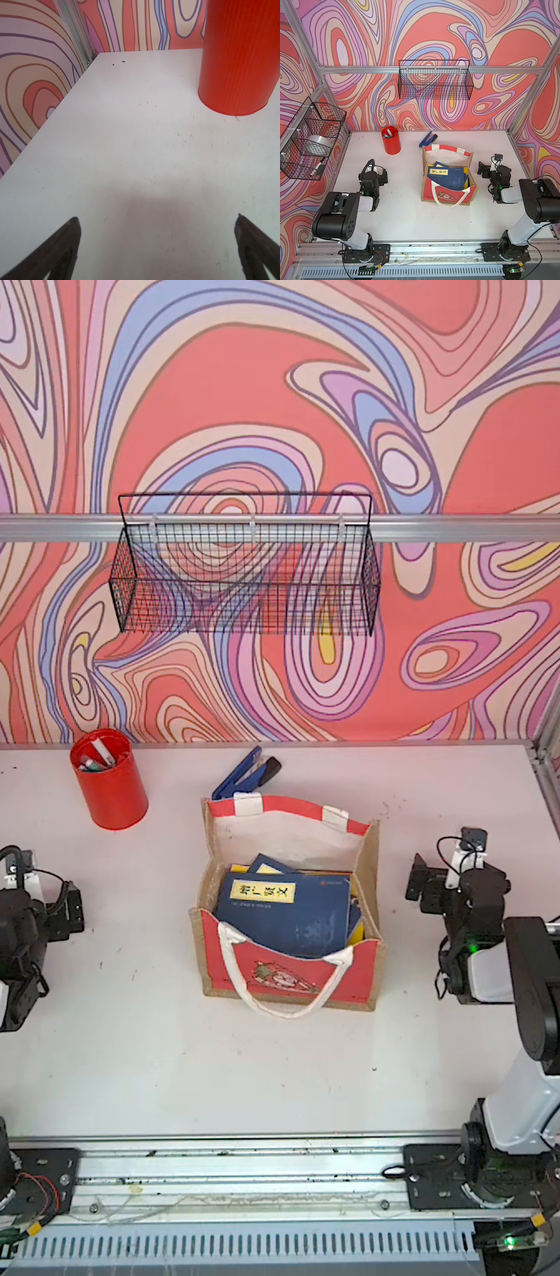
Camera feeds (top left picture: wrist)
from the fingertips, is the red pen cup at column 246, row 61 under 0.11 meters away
nope
